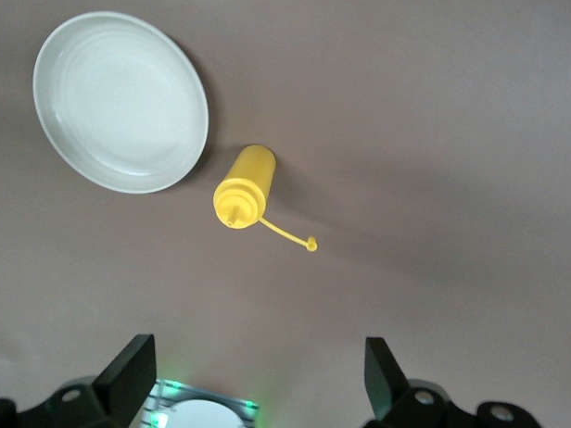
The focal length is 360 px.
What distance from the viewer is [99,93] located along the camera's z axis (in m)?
0.417

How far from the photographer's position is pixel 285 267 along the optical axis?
0.510 m

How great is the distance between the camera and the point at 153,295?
21.41 inches

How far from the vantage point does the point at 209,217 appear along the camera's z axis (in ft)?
1.588

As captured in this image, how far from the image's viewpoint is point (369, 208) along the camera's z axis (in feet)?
1.526

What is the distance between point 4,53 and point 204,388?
564 mm

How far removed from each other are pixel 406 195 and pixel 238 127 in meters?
0.227

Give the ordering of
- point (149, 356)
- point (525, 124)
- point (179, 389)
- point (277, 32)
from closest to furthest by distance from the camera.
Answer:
point (149, 356)
point (277, 32)
point (525, 124)
point (179, 389)

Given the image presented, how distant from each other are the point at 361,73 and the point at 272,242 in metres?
0.240

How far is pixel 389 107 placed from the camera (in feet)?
1.354

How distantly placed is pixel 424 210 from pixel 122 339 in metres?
0.508

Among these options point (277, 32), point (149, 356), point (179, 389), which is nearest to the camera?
point (149, 356)

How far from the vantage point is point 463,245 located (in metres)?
0.482

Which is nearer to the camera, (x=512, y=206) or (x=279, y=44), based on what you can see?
(x=279, y=44)

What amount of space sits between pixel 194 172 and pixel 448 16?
33.8 cm

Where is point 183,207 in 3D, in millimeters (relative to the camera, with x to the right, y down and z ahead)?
(-136, -9, 479)

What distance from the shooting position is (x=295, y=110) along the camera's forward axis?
420 mm

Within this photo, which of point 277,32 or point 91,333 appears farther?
point 91,333

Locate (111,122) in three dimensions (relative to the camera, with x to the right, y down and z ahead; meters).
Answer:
(-0.210, -0.110, 0.431)

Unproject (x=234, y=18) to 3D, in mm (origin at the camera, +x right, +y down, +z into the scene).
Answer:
(-55, -209, 383)

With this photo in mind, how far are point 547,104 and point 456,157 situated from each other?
111 mm

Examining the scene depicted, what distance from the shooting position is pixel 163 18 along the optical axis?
1.267 ft

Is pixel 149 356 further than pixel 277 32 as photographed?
No
